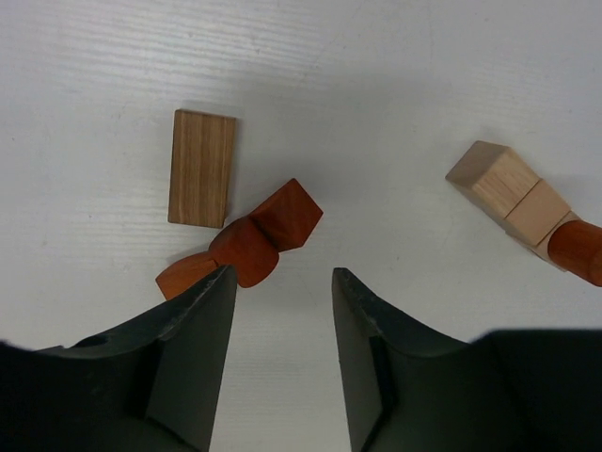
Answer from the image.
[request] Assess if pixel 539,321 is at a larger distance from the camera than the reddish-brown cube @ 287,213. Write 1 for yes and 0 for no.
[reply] 1
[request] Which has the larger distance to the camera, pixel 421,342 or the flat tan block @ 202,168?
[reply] The flat tan block @ 202,168.
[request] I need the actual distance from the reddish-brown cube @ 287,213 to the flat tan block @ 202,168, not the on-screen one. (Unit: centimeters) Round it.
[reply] About 5 centimeters.
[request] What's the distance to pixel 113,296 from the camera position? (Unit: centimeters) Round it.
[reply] About 22 centimeters.
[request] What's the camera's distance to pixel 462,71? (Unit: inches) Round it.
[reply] About 8 inches.
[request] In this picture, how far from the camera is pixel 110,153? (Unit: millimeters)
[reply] About 194 millimeters.
